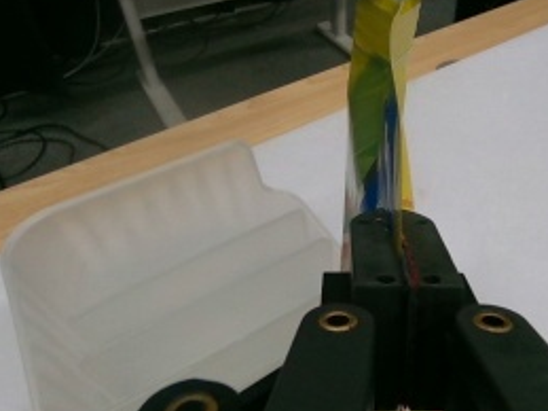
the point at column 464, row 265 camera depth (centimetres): 28.9
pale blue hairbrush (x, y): Not in the image.
